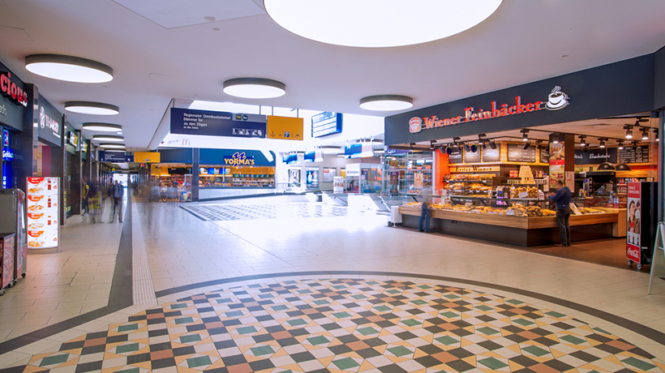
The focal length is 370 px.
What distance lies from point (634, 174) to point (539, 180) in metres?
3.74

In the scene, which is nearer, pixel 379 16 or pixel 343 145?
pixel 379 16

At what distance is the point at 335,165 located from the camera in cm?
3083

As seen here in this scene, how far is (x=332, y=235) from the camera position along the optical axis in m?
9.48

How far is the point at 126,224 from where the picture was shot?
12.2m

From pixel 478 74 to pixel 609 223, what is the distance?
5954 mm

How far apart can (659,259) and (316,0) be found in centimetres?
579

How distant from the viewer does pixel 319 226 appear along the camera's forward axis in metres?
11.3

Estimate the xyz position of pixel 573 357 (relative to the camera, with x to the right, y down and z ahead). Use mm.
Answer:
(1969, 1393, 3016)

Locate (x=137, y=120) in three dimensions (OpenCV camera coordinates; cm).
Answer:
(-664, -225, 1257)

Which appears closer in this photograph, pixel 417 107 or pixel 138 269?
pixel 138 269

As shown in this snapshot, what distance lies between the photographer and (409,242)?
8.60 metres

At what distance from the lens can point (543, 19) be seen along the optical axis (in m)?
4.48

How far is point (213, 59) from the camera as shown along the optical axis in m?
6.07

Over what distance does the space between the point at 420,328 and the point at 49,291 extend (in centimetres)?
455

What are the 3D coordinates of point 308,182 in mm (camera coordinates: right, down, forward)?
(-1933, -295, 29844)

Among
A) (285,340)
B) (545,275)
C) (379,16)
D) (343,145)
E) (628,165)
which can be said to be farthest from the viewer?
(343,145)

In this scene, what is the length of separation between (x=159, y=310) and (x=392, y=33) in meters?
4.09

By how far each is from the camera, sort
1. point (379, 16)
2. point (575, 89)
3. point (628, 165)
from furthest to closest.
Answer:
point (628, 165), point (575, 89), point (379, 16)

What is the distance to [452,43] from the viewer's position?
526cm

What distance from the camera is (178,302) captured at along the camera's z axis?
4.26 metres

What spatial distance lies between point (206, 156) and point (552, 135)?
2194cm

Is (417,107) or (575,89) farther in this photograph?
(417,107)
